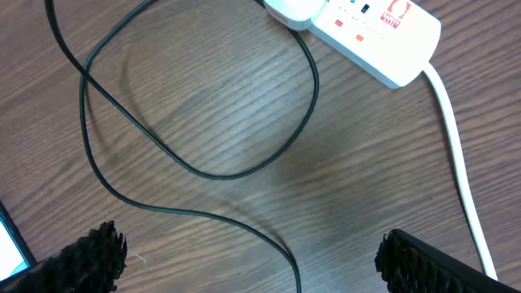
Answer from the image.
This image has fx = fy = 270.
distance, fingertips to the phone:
0.36 m.
